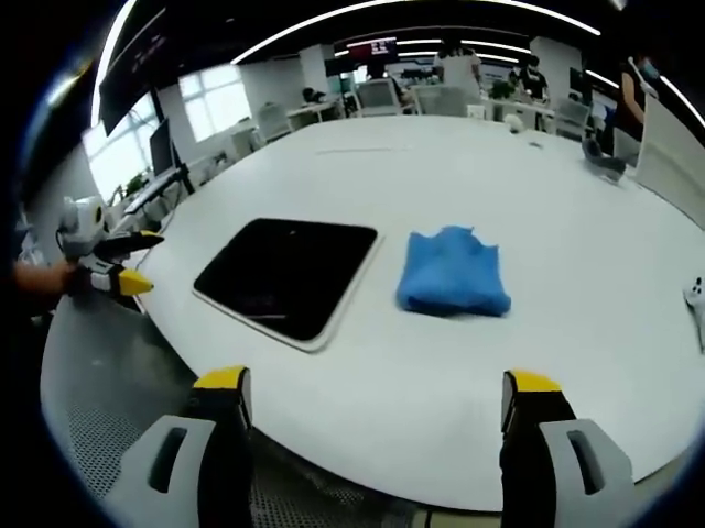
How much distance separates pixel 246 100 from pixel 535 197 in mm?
6035

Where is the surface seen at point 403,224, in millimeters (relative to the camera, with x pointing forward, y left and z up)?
(289, -48, 53)

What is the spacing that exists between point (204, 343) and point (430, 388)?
0.227 m

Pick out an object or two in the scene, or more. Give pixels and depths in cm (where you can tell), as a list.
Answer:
- mirror (289, 275)
- cloth (452, 270): 19.1 cm
- perforated floor (99, 418)

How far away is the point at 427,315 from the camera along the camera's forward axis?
191 millimetres

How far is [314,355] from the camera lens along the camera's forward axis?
0.585 ft

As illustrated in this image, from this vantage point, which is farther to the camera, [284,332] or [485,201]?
[485,201]

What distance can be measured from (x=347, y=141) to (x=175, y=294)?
0.633 m

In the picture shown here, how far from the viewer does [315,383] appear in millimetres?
161

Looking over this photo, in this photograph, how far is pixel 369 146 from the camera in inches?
22.46

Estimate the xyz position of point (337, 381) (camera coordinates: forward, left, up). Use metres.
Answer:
(0.161, 0.022, -0.088)

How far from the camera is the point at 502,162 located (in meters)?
0.420

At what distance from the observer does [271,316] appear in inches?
8.10

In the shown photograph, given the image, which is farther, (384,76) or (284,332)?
(384,76)

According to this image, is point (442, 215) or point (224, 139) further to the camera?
point (224, 139)

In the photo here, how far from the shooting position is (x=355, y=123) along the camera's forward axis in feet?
2.993

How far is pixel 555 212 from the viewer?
0.880ft

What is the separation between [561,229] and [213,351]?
0.459 m
